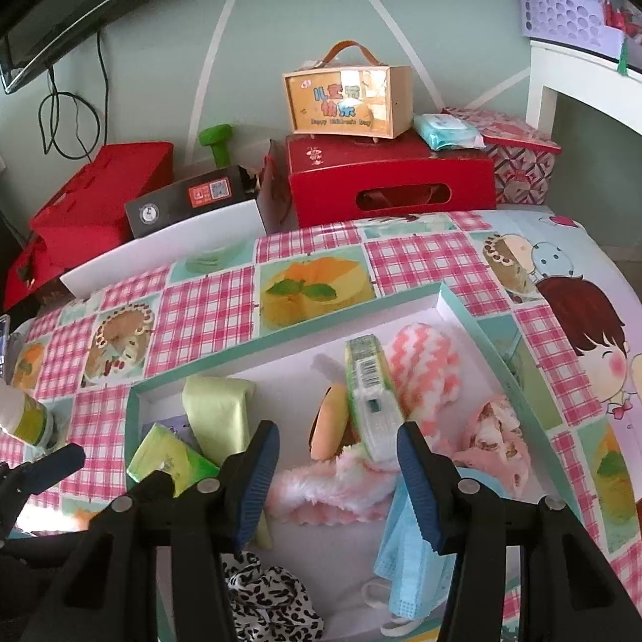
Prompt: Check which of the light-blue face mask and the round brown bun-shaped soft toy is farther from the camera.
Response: The round brown bun-shaped soft toy

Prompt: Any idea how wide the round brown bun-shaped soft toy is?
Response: 1.8 cm

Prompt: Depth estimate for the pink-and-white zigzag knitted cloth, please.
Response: 18.6 cm

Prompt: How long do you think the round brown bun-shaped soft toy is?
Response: 4.8 cm

